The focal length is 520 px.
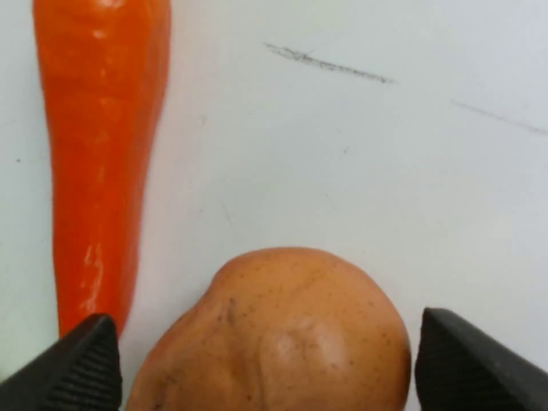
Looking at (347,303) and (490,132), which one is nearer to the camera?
(347,303)

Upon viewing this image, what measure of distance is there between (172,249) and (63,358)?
9.2 cm

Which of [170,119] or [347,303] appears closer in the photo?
[347,303]

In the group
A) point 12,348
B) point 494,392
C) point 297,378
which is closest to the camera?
point 494,392

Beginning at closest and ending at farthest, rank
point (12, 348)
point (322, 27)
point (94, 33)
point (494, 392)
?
point (494, 392)
point (94, 33)
point (322, 27)
point (12, 348)

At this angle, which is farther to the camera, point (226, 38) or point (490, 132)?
point (226, 38)

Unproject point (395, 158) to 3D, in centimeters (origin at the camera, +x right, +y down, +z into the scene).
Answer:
(3.6, -1.4, 15.8)

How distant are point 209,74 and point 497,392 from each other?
0.430ft

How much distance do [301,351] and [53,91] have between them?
0.103 metres

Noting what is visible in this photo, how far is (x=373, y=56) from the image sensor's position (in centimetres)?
15.9

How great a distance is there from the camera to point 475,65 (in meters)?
0.151

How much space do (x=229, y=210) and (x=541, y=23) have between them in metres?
0.106

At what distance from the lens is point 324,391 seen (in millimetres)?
107

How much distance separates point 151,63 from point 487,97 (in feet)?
0.319

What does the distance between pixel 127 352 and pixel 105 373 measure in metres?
0.088

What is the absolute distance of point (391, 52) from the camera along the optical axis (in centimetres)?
15.8

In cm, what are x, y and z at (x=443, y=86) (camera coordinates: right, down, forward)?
(4.9, -3.4, 15.3)

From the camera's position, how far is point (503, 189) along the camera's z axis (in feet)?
0.490

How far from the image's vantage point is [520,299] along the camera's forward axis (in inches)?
5.86

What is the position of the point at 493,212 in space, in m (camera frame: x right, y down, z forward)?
(0.062, 0.002, 0.150)

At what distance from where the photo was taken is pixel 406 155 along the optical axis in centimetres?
15.7

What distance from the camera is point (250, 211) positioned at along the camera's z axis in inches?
6.81

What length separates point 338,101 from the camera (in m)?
0.163
